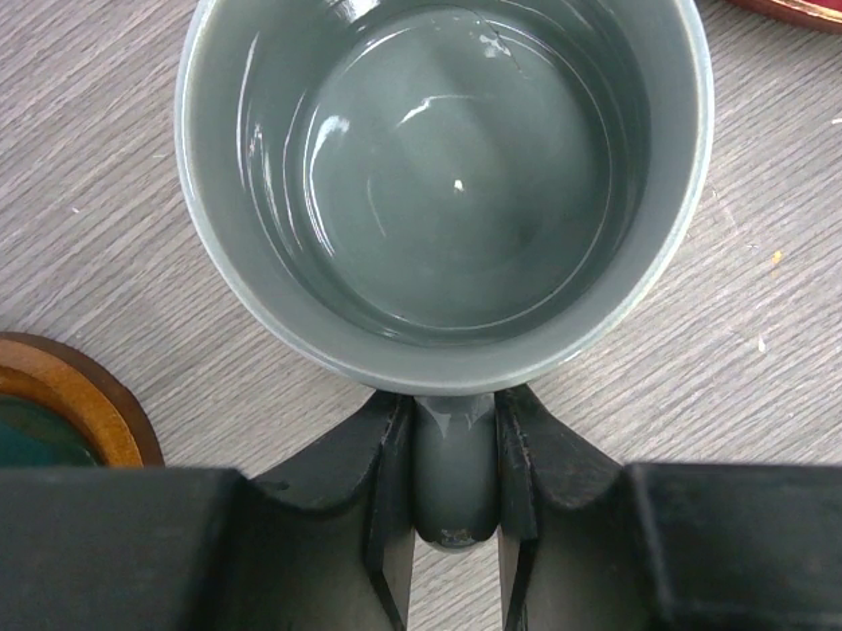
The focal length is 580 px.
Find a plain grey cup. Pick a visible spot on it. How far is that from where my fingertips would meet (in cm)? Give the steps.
Where the fingertips would meet: pixel (454, 382), depth ≈ 14.9 cm
Plain grey cup: pixel (442, 137), depth ≈ 12.9 cm
Forward = object depth − fingertip depth = 12.9 − 14.9 = -2.0 cm
Right of the fingertips ≈ -0.2 cm
Down from the fingertips ≈ -5.7 cm
Total distance = √(forward² + right² + down²) = √((-2.0)² + (-0.2)² + (-5.7)²) = 6.0 cm
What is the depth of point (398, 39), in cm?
12.6
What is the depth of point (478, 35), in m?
0.126
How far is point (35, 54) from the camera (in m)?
0.191
